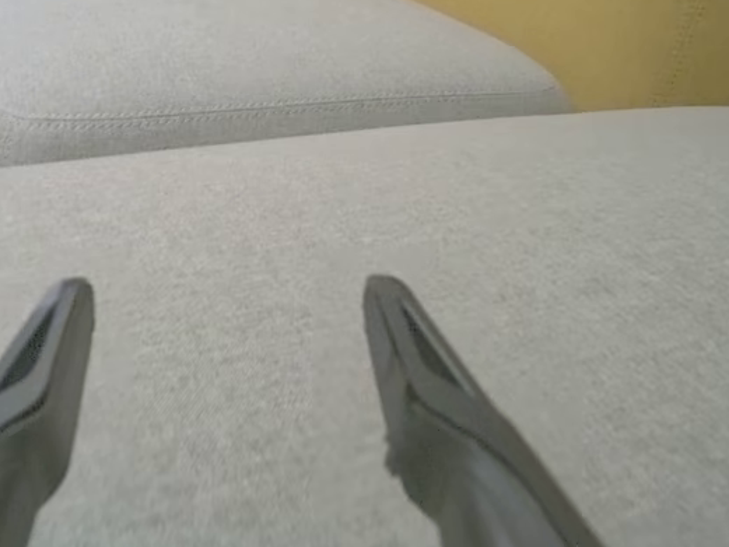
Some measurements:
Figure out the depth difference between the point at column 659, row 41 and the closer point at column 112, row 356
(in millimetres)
502
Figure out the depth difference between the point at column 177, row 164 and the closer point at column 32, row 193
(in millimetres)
44
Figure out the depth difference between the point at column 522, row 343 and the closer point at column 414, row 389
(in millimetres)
126
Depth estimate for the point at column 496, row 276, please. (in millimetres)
240
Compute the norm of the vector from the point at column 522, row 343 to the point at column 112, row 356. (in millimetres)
116
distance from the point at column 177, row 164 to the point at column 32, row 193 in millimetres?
68
